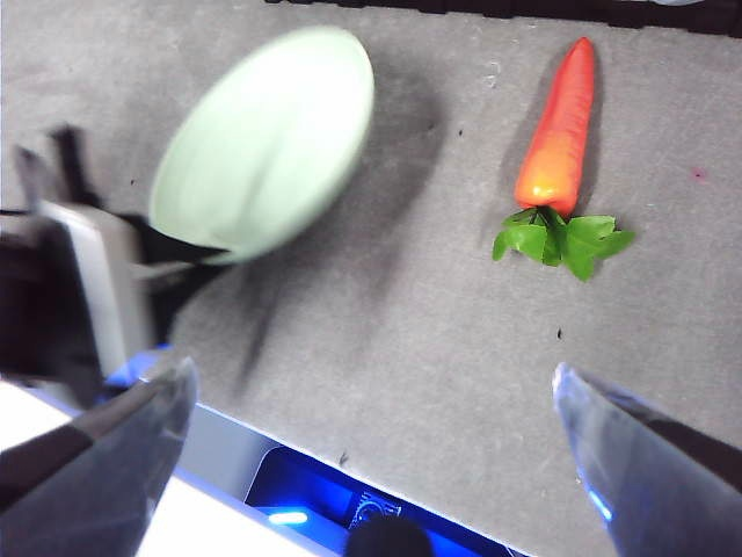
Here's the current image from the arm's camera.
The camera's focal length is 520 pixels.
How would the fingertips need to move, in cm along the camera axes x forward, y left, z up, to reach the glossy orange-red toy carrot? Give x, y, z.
(19.1, -10.5, 8.8)

